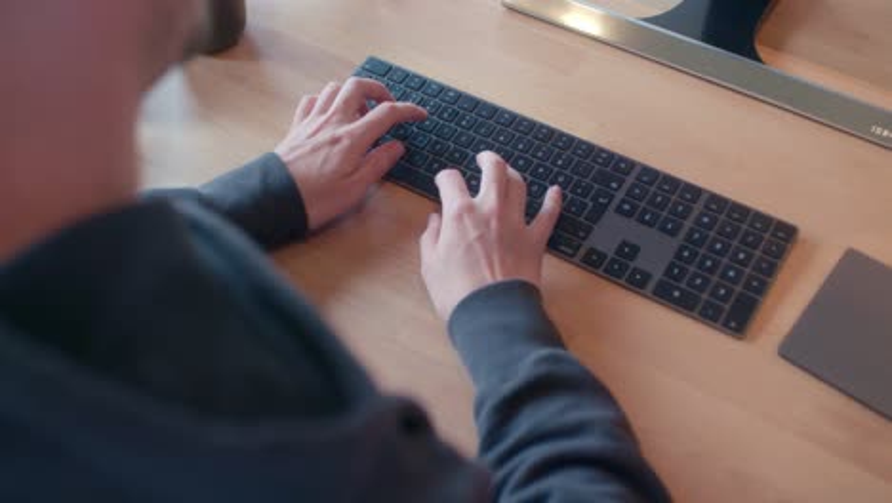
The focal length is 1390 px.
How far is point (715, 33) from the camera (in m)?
1.319
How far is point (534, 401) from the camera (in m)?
1.036
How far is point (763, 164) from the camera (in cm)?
122.7
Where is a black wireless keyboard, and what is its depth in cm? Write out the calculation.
Position in the image: (599, 202)
Edge pixels: (355, 73), (767, 286)
Size in pixels = √((767 − 355)² + (286 − 73)²) = 464 px
True size ≈ 39.0 cm
Depth = focal length × true size / size in pixels = 1390 × 39.0 / 464 = 116.8 cm
